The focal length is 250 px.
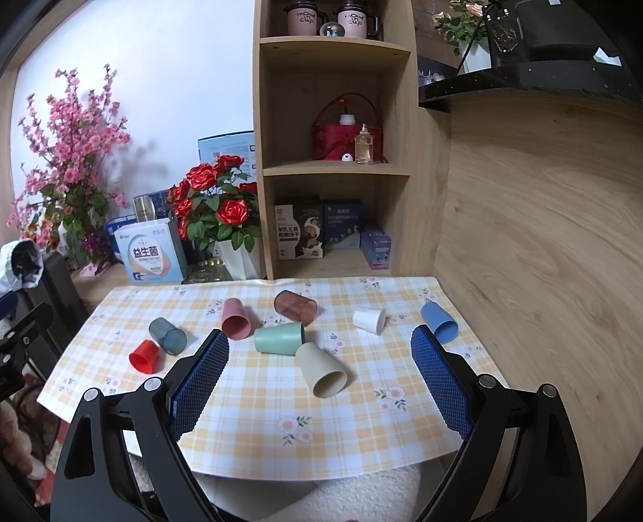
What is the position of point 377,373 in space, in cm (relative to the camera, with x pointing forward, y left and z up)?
(48.3, -12.8, -22.5)

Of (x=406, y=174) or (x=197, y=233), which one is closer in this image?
(x=197, y=233)

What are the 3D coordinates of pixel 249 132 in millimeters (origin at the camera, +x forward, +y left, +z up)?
(810, 253, 504)

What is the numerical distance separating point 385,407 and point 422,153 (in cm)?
65.4

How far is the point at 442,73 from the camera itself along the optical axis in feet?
1.504

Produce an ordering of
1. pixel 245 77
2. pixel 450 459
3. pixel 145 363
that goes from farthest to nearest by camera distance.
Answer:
pixel 245 77 → pixel 145 363 → pixel 450 459

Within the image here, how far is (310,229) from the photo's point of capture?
0.936 meters

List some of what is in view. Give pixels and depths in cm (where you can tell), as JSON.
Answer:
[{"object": "checked tablecloth", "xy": [257, 406], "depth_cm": 41.4}, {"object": "wood wall", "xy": [543, 241]}]

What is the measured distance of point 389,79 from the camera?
650mm

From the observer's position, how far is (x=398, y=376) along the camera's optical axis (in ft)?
1.544

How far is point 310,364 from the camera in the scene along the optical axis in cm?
44.4

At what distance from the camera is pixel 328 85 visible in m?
0.783

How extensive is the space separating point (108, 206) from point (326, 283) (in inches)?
46.97

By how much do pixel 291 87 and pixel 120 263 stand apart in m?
1.177

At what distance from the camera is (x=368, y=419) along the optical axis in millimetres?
386

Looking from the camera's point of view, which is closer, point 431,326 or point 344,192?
point 431,326

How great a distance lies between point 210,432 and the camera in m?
0.351

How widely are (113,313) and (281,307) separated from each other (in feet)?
1.995
